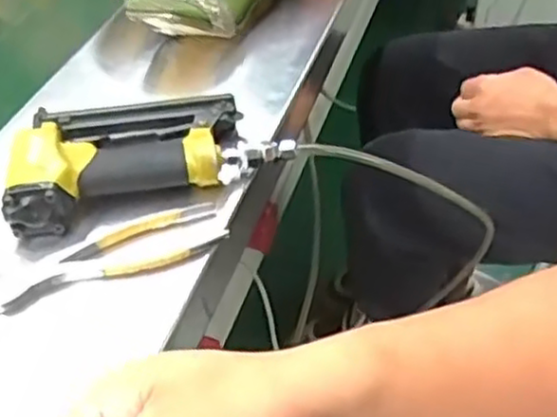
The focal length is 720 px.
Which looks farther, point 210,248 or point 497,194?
point 497,194

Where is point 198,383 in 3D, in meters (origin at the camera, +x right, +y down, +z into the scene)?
(-0.031, 0.069, 0.281)

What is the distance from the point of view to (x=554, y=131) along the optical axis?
86.2 centimetres

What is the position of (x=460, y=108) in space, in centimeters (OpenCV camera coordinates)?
(23.7, -13.1, 95.3)

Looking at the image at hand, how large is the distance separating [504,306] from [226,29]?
0.49m

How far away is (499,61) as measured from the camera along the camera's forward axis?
43.10 inches

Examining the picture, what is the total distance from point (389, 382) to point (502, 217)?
0.60 metres

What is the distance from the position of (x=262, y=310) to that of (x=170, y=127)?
0.43 m

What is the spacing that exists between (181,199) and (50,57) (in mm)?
645

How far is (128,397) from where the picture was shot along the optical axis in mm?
281

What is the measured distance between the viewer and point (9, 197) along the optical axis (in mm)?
535

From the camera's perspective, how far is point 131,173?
0.58m

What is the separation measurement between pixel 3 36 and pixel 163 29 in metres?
0.46

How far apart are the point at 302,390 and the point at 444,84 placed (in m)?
0.86

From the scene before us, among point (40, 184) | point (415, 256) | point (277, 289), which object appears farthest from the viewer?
point (277, 289)

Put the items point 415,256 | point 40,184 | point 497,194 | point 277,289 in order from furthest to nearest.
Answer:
point 277,289 > point 415,256 > point 497,194 > point 40,184

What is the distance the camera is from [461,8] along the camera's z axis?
2037 millimetres

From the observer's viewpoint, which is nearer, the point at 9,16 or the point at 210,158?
the point at 210,158

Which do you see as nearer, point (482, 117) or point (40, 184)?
point (40, 184)

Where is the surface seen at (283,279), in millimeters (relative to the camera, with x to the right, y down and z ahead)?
(7, 106, 1085)

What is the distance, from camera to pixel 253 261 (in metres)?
1.01

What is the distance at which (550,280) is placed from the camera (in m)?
0.36

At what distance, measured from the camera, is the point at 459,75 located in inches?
41.38
